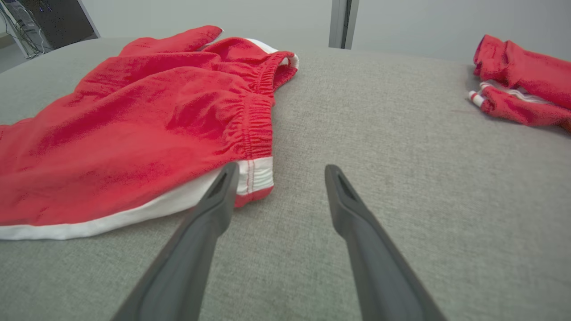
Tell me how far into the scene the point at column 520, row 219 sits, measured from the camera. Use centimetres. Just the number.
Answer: 12.8
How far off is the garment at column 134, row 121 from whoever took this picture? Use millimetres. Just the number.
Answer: 190
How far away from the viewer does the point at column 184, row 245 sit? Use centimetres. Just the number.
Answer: 6.3
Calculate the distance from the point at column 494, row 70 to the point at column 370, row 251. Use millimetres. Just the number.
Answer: 256
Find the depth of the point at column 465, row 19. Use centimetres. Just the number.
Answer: 47.8
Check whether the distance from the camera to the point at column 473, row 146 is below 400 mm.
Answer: Yes.
